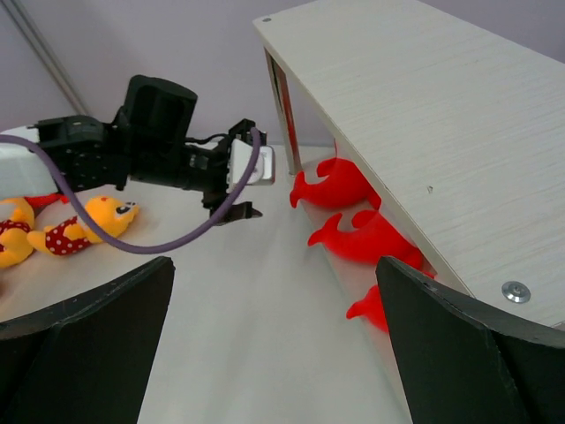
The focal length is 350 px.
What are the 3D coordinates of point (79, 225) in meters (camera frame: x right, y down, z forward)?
(-0.411, 0.022, 0.696)

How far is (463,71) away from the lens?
305 mm

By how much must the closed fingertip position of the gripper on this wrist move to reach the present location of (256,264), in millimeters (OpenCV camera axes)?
(-44, 70, 482)

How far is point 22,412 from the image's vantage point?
0.066 metres

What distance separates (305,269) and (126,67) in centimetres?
68.4

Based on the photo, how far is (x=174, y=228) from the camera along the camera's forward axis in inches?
28.75

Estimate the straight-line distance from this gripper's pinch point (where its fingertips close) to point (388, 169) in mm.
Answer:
130

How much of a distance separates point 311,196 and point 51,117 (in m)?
0.799

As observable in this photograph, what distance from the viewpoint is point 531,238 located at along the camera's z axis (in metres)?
0.185

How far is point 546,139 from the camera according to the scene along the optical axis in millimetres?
232

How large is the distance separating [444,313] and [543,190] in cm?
16.7

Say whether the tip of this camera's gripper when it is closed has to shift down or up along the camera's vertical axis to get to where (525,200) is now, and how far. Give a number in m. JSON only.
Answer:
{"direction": "up", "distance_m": 0.029}

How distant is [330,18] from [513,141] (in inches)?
12.06

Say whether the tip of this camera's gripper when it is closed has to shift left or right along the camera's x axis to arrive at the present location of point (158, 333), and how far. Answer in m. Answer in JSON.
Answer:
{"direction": "left", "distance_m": 0.044}

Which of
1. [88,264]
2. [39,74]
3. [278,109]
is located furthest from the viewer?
[39,74]

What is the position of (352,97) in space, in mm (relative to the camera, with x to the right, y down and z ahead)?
(63, -105, 308)

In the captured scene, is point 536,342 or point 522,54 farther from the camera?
point 522,54

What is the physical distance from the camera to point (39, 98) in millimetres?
897

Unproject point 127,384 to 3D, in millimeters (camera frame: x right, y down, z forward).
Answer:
(-48, 52, 105)

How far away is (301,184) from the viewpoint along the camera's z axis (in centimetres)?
59.4

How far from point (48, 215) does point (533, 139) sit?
960mm

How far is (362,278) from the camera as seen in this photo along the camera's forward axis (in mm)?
499

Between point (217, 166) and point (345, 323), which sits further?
point (345, 323)

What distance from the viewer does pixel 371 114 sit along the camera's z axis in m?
0.286

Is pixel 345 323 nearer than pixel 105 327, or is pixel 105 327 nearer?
pixel 105 327

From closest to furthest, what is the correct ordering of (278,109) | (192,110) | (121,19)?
(192,110)
(278,109)
(121,19)

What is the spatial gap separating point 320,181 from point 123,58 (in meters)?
0.610
